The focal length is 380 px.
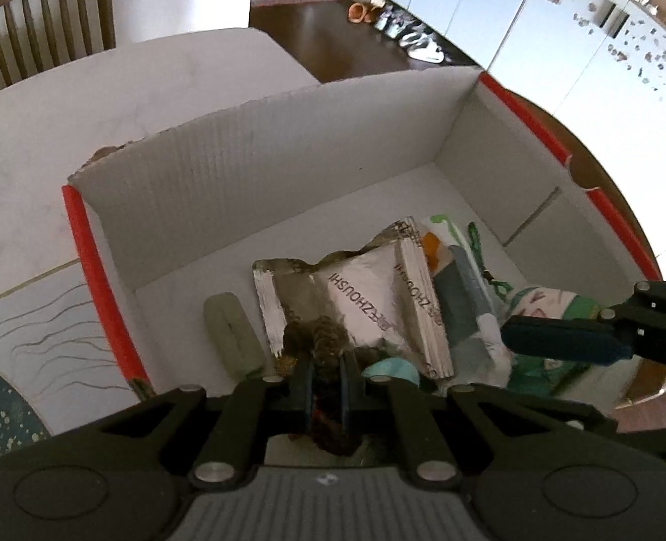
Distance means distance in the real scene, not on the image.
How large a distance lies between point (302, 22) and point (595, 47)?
160.8cm

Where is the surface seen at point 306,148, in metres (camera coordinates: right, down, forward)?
(-0.016, -0.071, 0.213)

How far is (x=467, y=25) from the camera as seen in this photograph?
157.5 centimetres

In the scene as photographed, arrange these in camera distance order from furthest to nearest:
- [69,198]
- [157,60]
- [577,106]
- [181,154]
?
[577,106], [157,60], [181,154], [69,198]

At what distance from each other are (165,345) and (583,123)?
70.81 inches

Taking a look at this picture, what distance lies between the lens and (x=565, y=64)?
1251 millimetres

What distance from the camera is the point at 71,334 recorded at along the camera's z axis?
7.82 inches

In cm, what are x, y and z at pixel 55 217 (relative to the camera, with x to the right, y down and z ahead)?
(-21.3, -4.1, 23.2)

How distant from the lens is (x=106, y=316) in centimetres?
11.0

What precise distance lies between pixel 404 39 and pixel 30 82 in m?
2.090

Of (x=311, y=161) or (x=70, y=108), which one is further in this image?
(x=70, y=108)

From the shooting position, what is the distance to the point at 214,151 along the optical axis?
17.1 cm

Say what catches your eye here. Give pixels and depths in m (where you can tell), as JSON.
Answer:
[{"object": "silver foil pouch", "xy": [371, 298], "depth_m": 0.208}, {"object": "pale green tube", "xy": [229, 328], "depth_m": 0.209}, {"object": "teal ball", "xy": [393, 368]}]

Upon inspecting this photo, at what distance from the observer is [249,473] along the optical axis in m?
0.059

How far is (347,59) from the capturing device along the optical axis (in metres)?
1.763

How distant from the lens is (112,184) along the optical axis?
0.144 m

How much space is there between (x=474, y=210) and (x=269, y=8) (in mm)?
2330

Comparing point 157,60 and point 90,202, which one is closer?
point 90,202
